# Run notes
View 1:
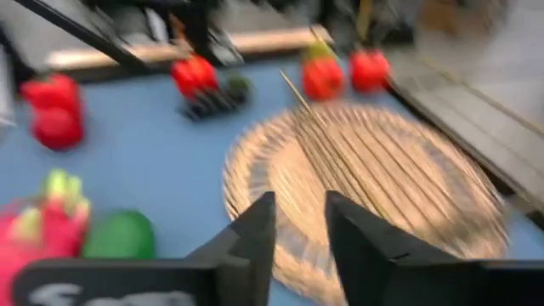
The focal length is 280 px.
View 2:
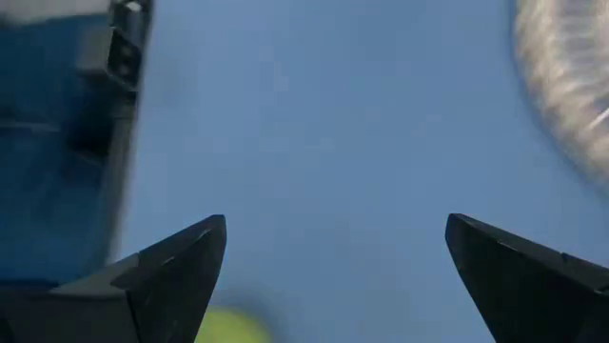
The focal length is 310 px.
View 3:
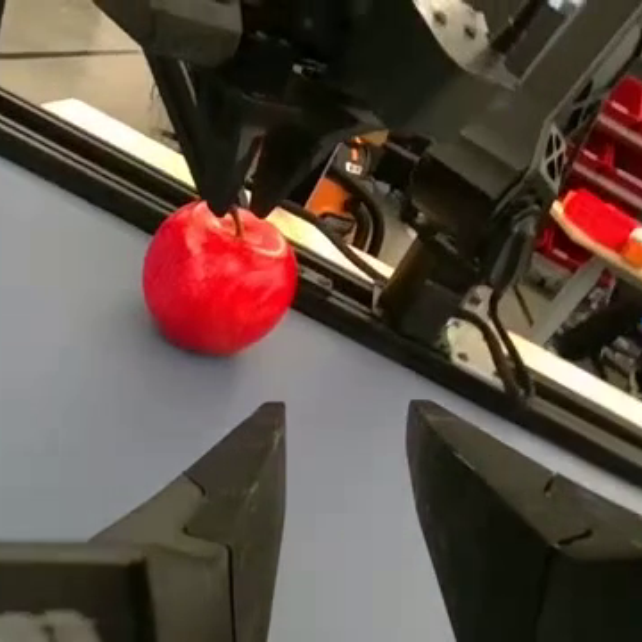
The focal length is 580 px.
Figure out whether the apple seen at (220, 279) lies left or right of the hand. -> Left.
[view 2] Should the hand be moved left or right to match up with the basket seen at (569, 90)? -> Right.
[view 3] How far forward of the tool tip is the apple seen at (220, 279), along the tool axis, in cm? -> 17.5 cm.
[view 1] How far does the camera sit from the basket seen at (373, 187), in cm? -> 37.8 cm.
